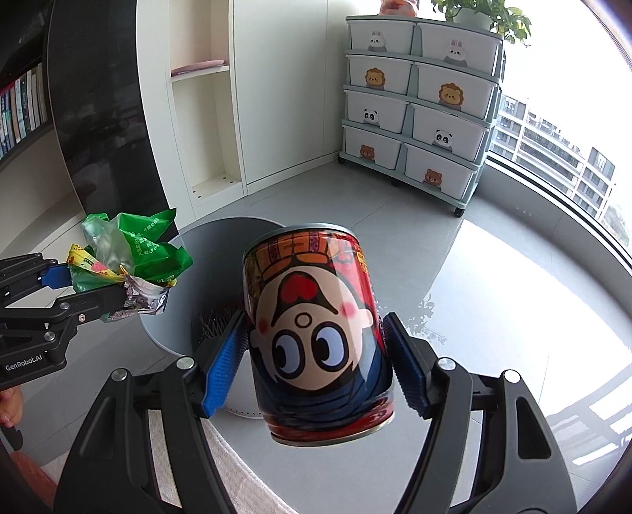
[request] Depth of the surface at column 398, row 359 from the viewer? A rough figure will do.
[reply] 9 cm.
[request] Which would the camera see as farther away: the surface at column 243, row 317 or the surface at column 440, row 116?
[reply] The surface at column 440, row 116.
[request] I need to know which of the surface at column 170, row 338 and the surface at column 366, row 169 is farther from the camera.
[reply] The surface at column 366, row 169.
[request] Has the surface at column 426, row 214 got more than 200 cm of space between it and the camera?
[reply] Nope.
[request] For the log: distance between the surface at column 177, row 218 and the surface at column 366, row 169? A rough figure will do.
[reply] 89 cm.
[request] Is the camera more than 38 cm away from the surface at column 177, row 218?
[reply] Yep.
